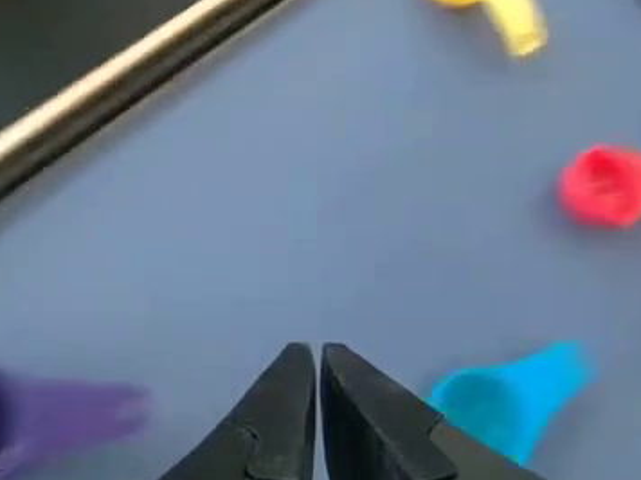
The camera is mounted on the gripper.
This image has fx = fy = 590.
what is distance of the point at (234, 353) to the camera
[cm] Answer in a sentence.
The distance between the lens and the point at (234, 353) is 37.8 centimeters.
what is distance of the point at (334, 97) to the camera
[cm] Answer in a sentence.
The distance between the lens and the point at (334, 97) is 47.5 centimeters.
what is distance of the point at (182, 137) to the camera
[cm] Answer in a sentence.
The distance between the lens and the point at (182, 137) is 43.1 centimeters.
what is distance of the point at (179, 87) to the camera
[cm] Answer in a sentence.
The distance between the lens and the point at (179, 87) is 44.6 centimeters.
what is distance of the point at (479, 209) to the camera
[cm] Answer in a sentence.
The distance between the lens and the point at (479, 209) is 46.5 centimeters.
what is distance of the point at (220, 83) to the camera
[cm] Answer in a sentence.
The distance between the lens and the point at (220, 83) is 45.6 centimeters.
